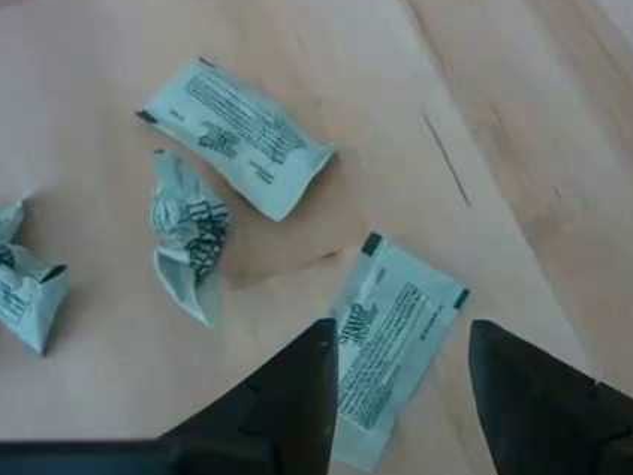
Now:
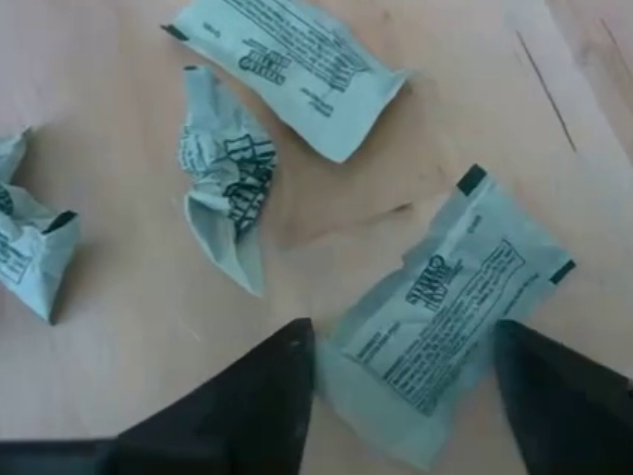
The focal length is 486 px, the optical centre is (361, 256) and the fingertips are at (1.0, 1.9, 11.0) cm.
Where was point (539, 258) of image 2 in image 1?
[440, 292]
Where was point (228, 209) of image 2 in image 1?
[188, 260]
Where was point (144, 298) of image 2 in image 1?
[121, 334]
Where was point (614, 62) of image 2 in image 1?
[500, 137]
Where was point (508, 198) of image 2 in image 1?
[404, 254]
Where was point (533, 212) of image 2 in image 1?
[432, 259]
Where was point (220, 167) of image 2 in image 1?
[183, 226]
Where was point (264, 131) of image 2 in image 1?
[218, 196]
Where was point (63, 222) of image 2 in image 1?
[55, 273]
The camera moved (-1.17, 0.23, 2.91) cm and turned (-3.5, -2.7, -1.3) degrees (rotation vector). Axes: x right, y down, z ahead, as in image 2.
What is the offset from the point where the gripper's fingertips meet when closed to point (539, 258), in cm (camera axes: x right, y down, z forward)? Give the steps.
In image 1: (440, 292)
Lens distortion: small
With the camera's turn undone = (440, 292) rotated by (3.5, 2.7, 1.3) degrees = (463, 264)
Shift in x = 463 - 539 = -76 px
Pixels from centre = 463 - 361 = 102 px
Depth = (focal length × move right - pixels from centre × move ahead) / shift = (486 × (-1.17) - 102 × 2.91) / (-76) = (-568.62 - 296.82) / (-76) = -865.44 / (-76) = 11.4 cm
Right of the camera = (x - centre x) × depth / focal length = (539 - 361) × 11.4 / 486 = 4.2 cm
Down from the camera = (y - centre y) × depth / focal length = (258 - 256) × 11.4 / 486 = 0.0 cm
From the fingertips = (right, down, depth) - fingertips = (4.2, 0.0, 11.4) - (1.0, 1.9, 11.0) = (3.2, -1.9, 0.4) cm
Between the fingers? maybe
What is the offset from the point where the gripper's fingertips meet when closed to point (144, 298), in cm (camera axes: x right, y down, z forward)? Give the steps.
In image 1: (121, 334)
Lens distortion: small
With the camera's turn undone = (121, 334) rotated by (3.5, 2.7, 1.3) degrees = (149, 297)
Shift in x = 149 - 144 = 5 px, too small to triangulate
Estimated depth ≈ 10.8 cm
Right of the camera = (x - centre x) × depth / focal length = (144 - 361) × 10.8 / 486 = -4.8 cm
Down from the camera = (y - centre y) × depth / focal length = (298 - 256) × 10.8 / 486 = 0.9 cm
From the fingertips = (right, down, depth) - fingertips = (-4.8, 0.9, 10.8) - (1.0, 1.9, 11.0) = (-5.8, -1.0, -0.2) cm
Between the fingers? no
